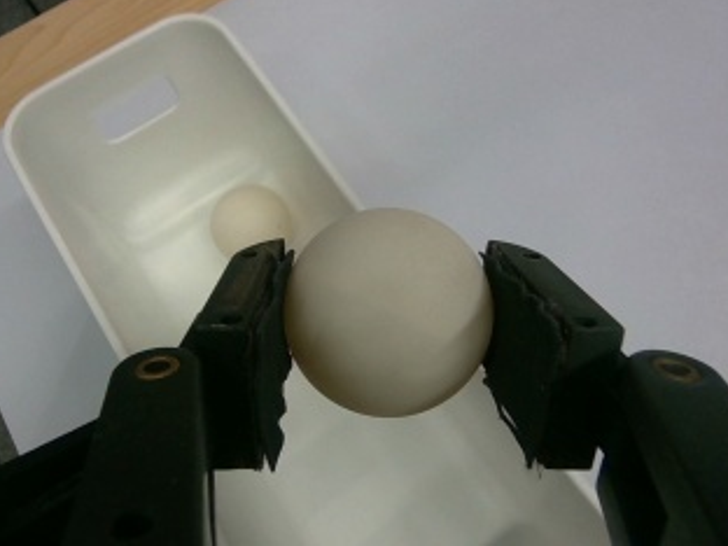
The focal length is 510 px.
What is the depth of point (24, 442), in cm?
25.2
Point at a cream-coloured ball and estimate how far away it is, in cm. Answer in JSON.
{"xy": [367, 330], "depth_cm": 8.5}
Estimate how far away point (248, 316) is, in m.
0.079
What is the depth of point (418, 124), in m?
0.293
